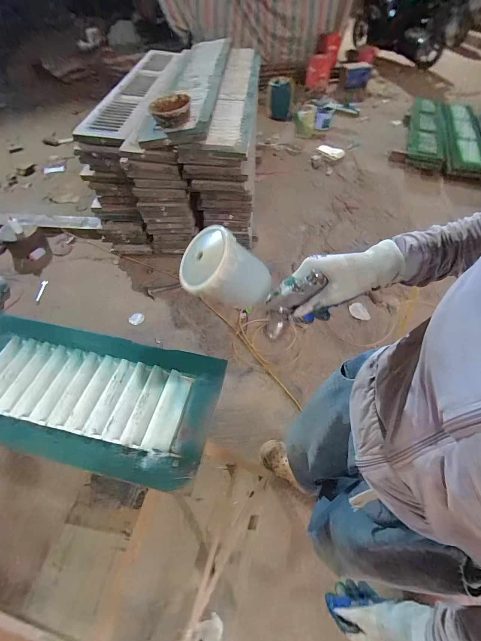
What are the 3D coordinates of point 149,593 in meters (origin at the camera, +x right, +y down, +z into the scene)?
(-0.309, 0.922, 0.949)

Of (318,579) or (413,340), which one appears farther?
(318,579)

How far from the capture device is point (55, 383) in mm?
626

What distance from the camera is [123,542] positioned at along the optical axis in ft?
1.638

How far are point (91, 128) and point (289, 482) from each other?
2048 millimetres

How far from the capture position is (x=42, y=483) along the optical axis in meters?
1.141

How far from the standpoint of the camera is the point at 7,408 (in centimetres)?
59.3

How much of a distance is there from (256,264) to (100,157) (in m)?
1.638

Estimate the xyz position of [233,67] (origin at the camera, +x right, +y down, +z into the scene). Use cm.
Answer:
(-4.5, -165.8, 184.3)

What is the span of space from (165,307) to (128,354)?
3.414 ft

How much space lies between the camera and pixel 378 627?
0.393 m

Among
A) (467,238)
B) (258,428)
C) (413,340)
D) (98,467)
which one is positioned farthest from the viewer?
(258,428)

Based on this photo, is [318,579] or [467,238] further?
[318,579]

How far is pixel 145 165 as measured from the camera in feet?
4.627

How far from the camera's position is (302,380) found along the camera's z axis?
56.06 inches

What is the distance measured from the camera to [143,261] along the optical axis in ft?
6.404

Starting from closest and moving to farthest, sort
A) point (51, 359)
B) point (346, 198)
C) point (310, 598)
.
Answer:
point (51, 359) → point (310, 598) → point (346, 198)

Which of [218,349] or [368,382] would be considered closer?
[368,382]

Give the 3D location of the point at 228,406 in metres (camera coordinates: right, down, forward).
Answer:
(-0.057, 0.408, 1.328)

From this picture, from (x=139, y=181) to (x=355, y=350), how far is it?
4.950ft

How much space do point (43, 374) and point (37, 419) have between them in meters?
0.104

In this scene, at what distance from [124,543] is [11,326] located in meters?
0.585

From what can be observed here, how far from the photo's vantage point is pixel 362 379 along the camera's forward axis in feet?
1.510
